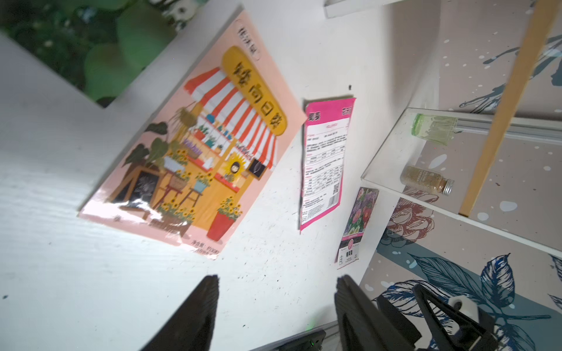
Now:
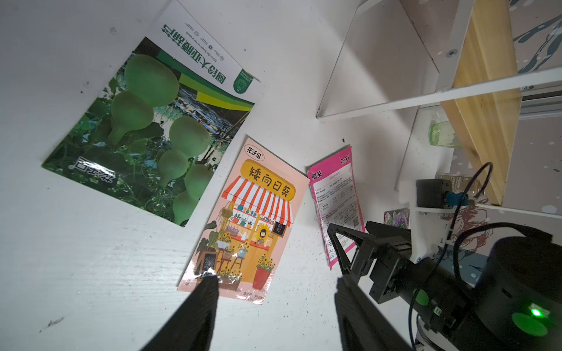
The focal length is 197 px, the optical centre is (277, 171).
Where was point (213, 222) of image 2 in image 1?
[163, 124]
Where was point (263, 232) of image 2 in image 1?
[236, 166]
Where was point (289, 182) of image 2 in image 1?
[282, 110]
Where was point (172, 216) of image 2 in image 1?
[81, 79]
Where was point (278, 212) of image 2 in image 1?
[260, 146]
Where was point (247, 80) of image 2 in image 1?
out of view
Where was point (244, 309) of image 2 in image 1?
[189, 262]
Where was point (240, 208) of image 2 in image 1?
[210, 119]
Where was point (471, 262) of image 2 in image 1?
[409, 250]
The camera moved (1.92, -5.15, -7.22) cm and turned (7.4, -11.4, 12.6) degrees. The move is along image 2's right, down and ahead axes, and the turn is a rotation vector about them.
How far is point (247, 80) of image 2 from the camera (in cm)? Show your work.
In image 1: out of view, so can't triangulate
Depth ≈ 23.4 cm
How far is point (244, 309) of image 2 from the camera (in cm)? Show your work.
In image 1: (189, 262)
Lens distortion: small, but non-square pixels can throw off triangulation
Depth ≈ 25.6 cm
